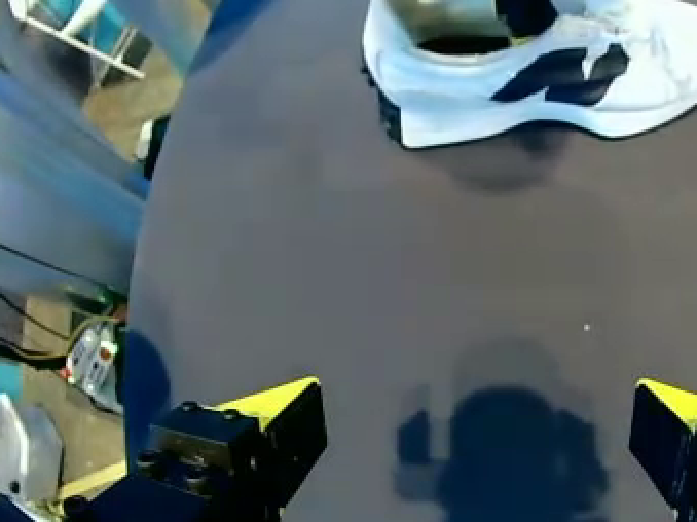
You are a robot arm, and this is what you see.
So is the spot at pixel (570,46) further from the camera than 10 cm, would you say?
yes
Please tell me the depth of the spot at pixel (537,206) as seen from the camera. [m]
Maybe 0.28 m.
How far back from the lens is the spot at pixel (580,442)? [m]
0.23 m.
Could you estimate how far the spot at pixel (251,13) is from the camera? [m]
Around 0.45 m.
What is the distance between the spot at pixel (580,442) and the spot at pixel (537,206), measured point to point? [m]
0.17 m or so.
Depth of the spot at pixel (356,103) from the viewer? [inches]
14 in.
